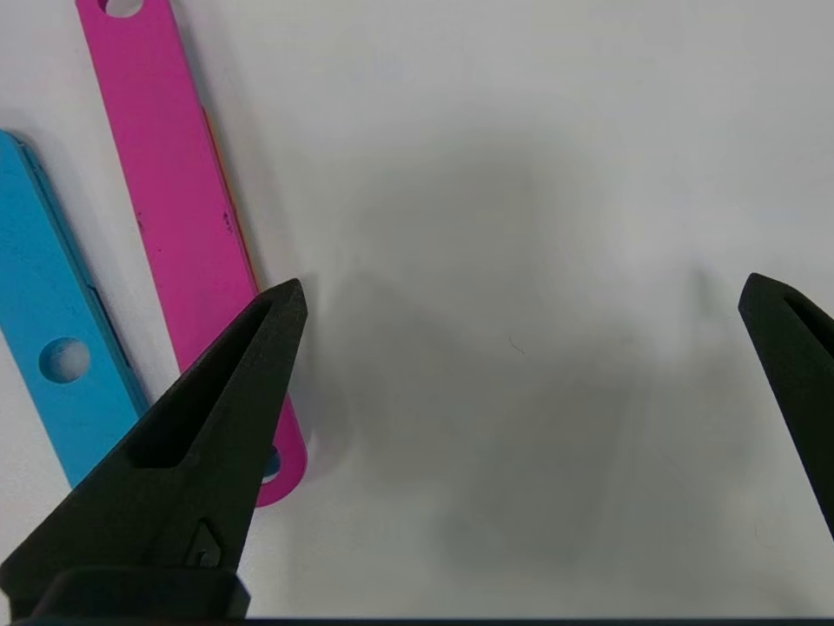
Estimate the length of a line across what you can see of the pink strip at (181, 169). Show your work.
True size ≈ 2.0 cm
Opposite edges: (128, 185), (217, 159)
Size in the image = √((217 − 128)² + (185 − 159)²) = 93 px
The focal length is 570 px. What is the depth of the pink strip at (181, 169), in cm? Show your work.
Depth = focal length × true size / size in the image = 570 × 2.0 / 93 = 12.3 cm
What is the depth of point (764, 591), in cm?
14.2
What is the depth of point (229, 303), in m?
0.126
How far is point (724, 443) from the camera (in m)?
0.147
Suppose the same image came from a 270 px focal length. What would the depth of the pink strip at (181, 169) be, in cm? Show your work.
Depth = focal length × true size / size in the image = 270 × 2.0 / 93 = 5.8 cm
